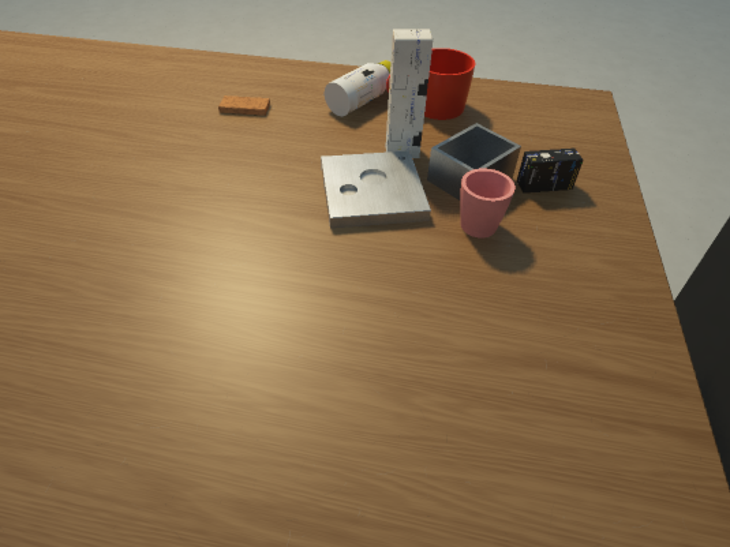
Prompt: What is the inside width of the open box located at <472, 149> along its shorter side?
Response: Approximately 5.0 cm.

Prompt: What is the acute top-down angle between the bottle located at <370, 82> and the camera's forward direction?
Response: Approximately 39 degrees.

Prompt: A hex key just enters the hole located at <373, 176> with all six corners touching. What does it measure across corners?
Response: Approximately 2.8 cm.

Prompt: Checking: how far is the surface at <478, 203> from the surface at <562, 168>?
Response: Approximately 12.6 cm.

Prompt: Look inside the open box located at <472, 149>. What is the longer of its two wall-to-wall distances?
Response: Approximately 6.3 cm.

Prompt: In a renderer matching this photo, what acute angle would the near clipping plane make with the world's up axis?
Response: Approximately 47 degrees.

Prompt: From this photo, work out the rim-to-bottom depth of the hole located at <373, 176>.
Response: Approximately 0.5 cm.

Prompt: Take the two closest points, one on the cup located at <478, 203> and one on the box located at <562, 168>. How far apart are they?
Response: Approximately 5.1 cm.

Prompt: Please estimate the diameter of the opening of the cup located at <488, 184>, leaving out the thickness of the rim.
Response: Approximately 4.0 cm.

